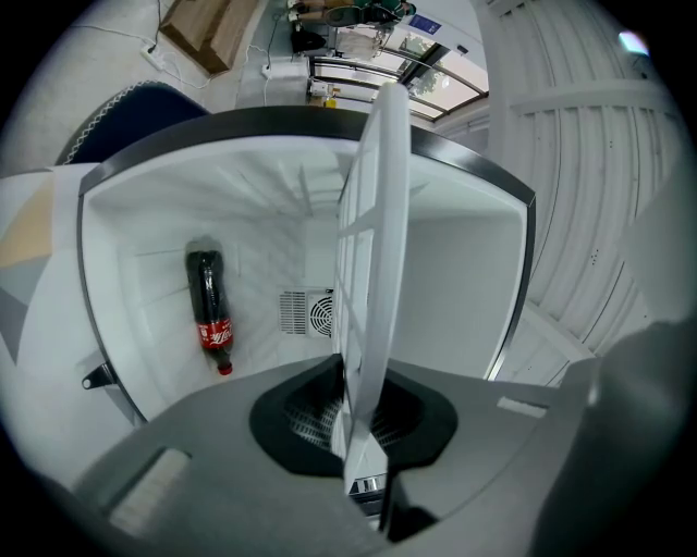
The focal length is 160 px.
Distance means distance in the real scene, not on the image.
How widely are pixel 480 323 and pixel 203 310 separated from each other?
38.0 centimetres

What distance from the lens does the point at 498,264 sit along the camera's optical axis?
0.128m

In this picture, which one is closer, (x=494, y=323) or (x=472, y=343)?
(x=494, y=323)

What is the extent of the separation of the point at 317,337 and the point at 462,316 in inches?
10.30

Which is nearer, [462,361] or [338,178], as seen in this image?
[338,178]

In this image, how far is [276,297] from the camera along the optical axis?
0.930 feet

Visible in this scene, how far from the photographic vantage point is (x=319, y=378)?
7.8 cm

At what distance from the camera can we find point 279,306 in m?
0.288

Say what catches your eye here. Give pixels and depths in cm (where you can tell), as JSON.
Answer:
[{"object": "cola bottle", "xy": [210, 311], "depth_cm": 21.6}, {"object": "shelf", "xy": [375, 218]}]

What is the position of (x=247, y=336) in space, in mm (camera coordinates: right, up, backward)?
(-199, -124, -285)

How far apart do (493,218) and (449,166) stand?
0.087 meters

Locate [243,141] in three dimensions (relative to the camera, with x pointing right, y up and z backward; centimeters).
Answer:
(-5.9, 7.4, -6.8)

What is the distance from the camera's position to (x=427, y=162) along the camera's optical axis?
0.086 m

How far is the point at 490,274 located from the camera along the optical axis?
0.447 ft

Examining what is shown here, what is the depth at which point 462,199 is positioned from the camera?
0.396 ft

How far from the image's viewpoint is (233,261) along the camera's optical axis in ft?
0.831

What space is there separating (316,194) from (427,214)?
0.135m

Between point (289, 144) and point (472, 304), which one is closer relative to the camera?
point (289, 144)
